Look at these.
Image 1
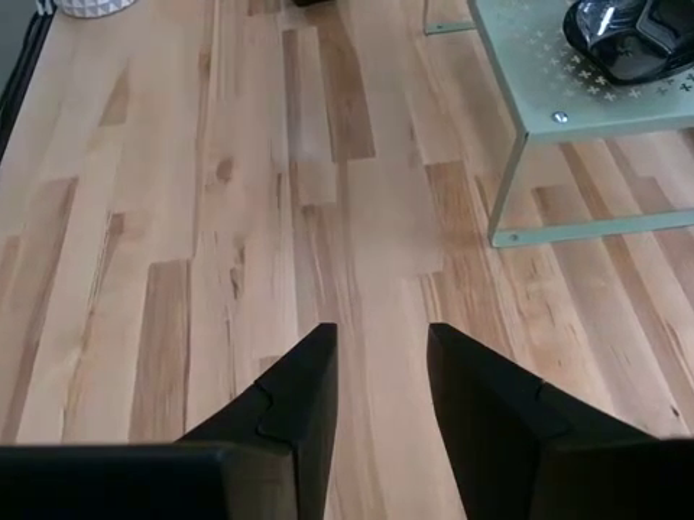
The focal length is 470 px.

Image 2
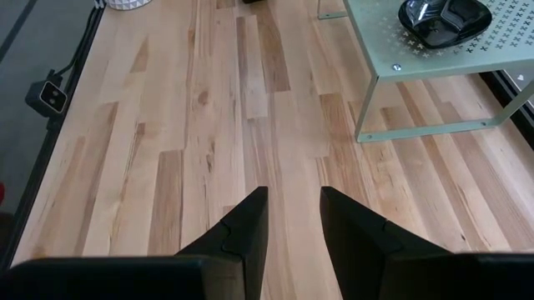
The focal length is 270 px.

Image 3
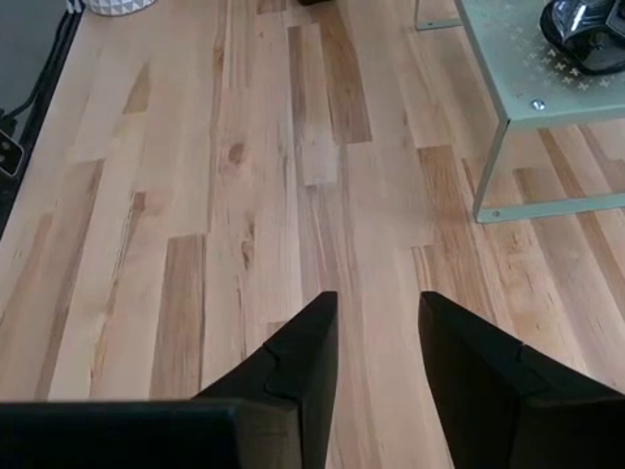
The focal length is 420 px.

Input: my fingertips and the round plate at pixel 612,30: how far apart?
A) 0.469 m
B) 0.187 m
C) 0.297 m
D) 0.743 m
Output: C
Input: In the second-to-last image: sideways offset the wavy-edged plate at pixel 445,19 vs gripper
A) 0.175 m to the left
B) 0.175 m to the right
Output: B
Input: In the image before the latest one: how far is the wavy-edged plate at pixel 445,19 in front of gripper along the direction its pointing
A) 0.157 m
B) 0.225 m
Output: B
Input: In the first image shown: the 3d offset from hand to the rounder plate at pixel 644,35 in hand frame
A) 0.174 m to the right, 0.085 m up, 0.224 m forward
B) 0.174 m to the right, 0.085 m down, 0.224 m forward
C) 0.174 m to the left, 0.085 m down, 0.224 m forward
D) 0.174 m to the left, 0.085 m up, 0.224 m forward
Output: A
